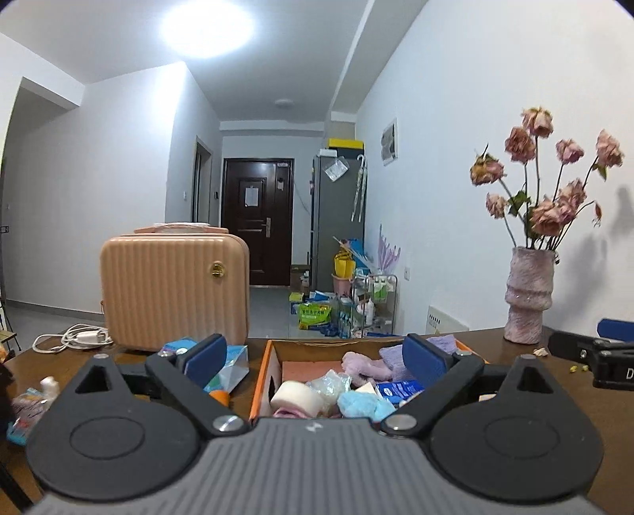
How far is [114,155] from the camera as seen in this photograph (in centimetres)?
228.1

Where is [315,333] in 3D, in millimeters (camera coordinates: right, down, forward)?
(-7, 655, 2756)

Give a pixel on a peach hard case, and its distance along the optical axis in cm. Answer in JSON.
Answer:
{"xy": [174, 285], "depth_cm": 48.6}

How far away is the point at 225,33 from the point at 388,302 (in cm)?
266.1

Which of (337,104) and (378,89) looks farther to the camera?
(337,104)

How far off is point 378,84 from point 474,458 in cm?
303.7

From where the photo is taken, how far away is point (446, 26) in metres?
1.115

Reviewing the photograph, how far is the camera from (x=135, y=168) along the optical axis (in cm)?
233.1

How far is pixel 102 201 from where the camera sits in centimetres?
231.3

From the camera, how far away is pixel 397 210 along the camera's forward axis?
2140 mm

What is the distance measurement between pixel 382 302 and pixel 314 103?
114.87 inches

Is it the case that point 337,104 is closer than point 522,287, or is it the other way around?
point 522,287

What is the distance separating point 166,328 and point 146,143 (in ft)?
8.506

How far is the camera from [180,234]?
0.508m

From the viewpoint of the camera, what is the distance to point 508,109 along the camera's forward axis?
32.76 inches

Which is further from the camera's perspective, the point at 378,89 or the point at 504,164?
the point at 378,89

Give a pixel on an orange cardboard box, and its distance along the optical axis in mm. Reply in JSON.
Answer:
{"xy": [262, 380], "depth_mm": 332}

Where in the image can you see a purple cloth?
(396, 355)

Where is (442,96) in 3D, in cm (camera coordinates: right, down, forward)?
(68.8, -91.7, 132.4)

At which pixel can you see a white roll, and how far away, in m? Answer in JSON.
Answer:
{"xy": [295, 396], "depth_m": 0.314}

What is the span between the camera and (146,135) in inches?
90.79

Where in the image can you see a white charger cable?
[71, 339]

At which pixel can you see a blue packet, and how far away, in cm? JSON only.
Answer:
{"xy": [396, 390], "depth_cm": 38.7}
